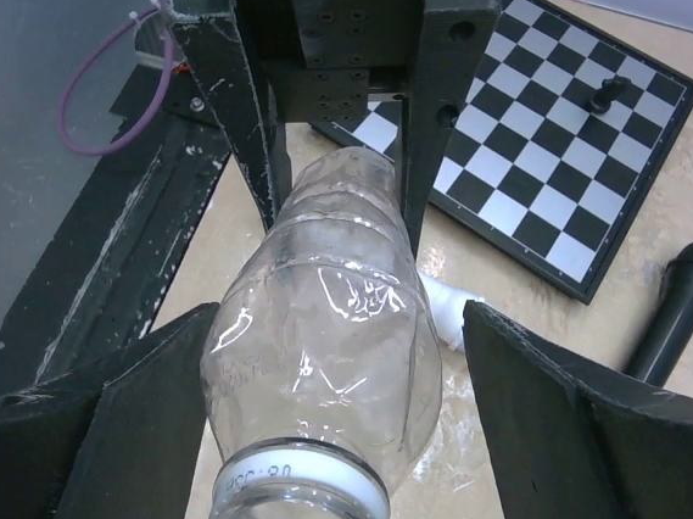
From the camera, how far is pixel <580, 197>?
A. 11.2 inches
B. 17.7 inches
B
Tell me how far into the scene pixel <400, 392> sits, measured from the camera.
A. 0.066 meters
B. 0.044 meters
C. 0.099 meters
C
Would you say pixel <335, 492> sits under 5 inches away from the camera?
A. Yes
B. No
A
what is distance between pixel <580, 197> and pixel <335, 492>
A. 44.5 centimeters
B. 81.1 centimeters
A
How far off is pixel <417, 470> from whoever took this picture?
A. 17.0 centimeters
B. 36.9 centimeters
B
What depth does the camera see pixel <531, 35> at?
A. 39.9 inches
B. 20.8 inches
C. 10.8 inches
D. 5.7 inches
B
